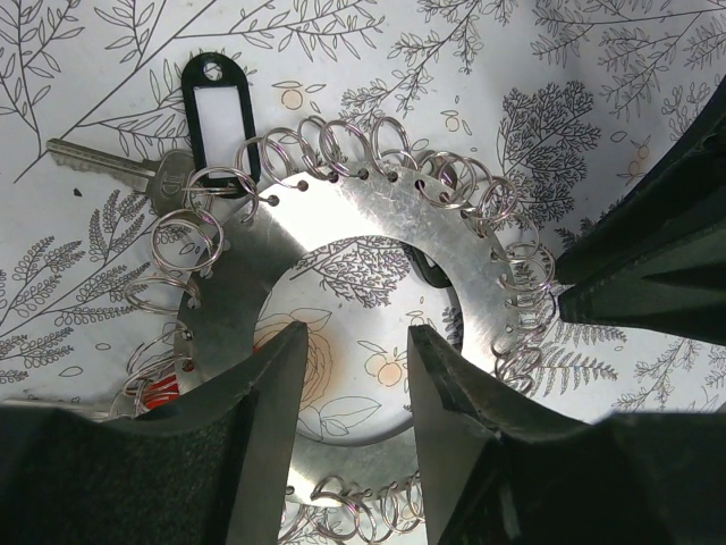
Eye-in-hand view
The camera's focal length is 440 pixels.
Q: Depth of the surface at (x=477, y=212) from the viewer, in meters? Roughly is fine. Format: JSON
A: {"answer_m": 0.19}
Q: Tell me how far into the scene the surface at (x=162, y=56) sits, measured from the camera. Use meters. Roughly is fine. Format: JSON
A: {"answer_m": 0.15}
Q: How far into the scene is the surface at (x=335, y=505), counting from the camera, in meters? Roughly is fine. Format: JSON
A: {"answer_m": 0.19}
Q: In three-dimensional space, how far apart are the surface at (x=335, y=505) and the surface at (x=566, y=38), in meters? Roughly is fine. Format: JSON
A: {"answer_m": 0.22}
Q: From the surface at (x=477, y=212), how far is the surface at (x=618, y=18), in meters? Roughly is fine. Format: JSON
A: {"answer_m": 0.11}
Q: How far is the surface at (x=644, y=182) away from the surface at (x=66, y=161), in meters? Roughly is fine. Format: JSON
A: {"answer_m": 0.21}
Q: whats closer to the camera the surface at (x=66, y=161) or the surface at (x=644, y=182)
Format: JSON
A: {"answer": "surface at (x=66, y=161)"}
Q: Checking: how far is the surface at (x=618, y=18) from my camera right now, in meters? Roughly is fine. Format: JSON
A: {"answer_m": 0.19}
